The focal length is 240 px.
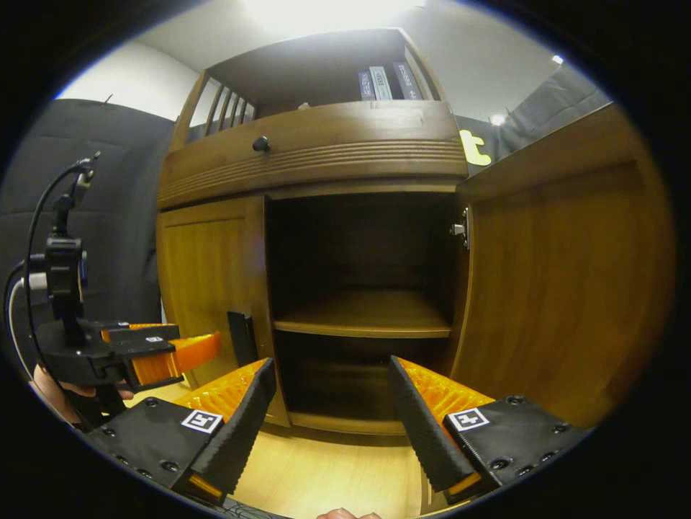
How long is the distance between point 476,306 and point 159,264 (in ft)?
1.770

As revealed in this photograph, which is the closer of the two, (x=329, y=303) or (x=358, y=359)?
(x=329, y=303)

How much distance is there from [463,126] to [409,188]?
1.120 metres

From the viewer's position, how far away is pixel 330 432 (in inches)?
16.45

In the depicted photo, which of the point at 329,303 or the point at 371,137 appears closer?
the point at 371,137

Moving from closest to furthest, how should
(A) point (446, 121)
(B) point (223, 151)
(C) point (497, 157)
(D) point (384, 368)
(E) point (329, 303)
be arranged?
(A) point (446, 121) < (B) point (223, 151) < (E) point (329, 303) < (D) point (384, 368) < (C) point (497, 157)

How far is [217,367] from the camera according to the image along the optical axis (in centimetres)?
35.9

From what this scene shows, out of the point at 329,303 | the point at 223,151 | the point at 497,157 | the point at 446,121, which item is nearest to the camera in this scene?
the point at 446,121

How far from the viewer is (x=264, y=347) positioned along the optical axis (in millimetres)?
336

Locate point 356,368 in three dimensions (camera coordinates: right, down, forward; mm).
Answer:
(37, 359, 608)

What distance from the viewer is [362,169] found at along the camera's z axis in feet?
0.930

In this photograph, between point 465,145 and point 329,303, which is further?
point 465,145

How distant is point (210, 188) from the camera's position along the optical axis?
0.324 metres

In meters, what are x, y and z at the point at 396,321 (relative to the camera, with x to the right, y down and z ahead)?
(0.082, 0.110, 0.347)

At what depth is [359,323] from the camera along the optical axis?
345 mm

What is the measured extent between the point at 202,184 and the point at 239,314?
25.9 cm

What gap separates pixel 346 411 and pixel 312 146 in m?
0.587

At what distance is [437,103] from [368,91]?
0.833 feet

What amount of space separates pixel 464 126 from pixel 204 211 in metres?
1.305

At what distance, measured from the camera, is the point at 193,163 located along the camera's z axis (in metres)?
0.331

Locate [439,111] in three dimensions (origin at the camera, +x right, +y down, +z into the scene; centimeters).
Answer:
(14.3, -24.8, 25.7)

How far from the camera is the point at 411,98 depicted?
37.6 centimetres

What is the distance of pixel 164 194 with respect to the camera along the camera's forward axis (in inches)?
13.54
